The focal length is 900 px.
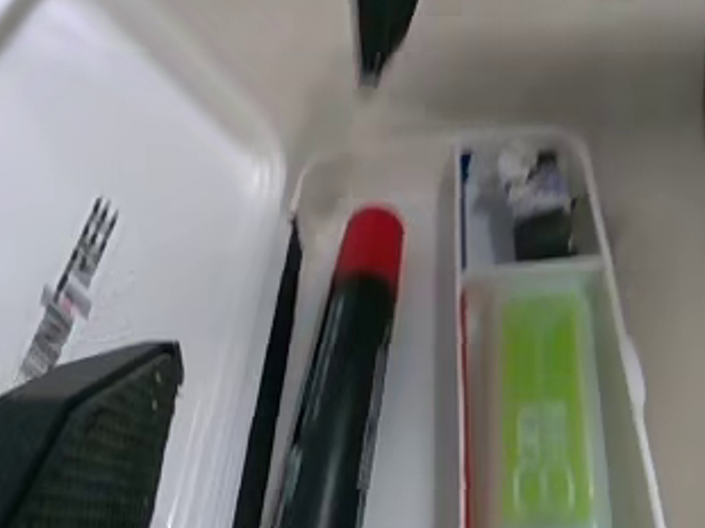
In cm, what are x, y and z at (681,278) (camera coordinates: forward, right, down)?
(24.1, 9.0, 0.4)

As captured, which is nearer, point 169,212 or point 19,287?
point 19,287

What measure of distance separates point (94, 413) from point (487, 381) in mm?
146

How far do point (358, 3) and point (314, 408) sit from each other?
95mm

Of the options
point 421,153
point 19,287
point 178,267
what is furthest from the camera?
point 421,153

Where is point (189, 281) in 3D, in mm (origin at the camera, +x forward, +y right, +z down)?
(232, -41, 5)

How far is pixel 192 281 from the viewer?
233mm

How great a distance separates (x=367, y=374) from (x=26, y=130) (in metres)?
0.09

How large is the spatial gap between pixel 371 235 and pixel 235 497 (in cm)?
8.5

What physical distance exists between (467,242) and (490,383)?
0.175 feet

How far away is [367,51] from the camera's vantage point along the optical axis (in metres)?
0.22

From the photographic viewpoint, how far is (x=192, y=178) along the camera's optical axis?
0.25 m

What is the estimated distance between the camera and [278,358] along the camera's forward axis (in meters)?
0.23

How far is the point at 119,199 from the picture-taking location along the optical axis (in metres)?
0.22

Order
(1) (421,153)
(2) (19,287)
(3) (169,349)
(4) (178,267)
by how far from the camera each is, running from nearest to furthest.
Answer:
(3) (169,349) < (2) (19,287) < (4) (178,267) < (1) (421,153)

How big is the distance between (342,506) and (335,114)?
181 mm

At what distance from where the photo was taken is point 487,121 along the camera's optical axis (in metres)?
0.31

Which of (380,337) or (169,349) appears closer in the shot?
(169,349)

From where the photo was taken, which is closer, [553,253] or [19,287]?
[19,287]

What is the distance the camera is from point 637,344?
0.23m

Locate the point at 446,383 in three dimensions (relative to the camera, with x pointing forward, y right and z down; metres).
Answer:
(0.226, 0.024, 0.030)

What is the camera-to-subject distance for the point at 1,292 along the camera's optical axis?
0.18m

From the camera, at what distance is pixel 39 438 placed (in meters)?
0.07
